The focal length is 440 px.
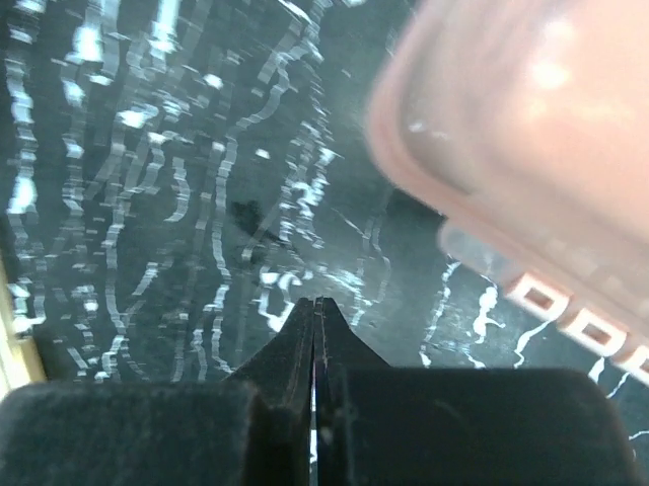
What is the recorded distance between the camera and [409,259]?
0.250 meters

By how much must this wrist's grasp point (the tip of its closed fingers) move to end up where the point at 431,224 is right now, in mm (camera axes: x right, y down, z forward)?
(68, -29, 95)

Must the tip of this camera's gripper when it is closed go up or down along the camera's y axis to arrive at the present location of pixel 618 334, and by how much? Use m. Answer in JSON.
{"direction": "down", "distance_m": 0.031}

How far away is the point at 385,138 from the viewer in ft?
0.778

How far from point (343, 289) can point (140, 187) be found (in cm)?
13.9

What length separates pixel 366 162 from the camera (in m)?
0.242

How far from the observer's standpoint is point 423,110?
0.231 meters

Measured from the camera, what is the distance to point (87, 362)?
31.0 cm

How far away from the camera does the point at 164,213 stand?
0.271 metres

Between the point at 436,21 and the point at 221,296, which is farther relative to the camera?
the point at 221,296

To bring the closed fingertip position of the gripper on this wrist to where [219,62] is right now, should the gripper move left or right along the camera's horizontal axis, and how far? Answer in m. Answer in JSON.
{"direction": "left", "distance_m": 0.049}

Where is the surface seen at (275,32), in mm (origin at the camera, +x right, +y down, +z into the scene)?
(-26, -112, 235)

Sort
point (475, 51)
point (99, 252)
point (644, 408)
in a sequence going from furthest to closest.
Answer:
point (99, 252), point (644, 408), point (475, 51)

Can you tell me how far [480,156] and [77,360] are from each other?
0.987 feet

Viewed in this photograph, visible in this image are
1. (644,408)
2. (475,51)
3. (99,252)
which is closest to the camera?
(475,51)

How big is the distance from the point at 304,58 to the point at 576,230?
0.170 meters

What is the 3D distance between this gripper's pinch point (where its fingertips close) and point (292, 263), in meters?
0.115

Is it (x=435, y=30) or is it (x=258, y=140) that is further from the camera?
(x=258, y=140)

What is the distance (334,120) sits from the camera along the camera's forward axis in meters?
0.240

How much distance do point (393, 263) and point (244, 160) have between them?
0.104m

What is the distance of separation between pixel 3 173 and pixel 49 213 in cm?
4.0

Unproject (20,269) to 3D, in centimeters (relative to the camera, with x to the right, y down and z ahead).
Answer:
(-21.1, 1.9, 30.2)

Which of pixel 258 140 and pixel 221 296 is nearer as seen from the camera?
pixel 258 140

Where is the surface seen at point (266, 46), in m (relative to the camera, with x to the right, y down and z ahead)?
(-0.031, -0.106, 0.237)

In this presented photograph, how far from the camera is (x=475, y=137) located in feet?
0.751

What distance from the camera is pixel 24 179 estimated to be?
0.284 metres

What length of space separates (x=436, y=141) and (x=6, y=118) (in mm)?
266
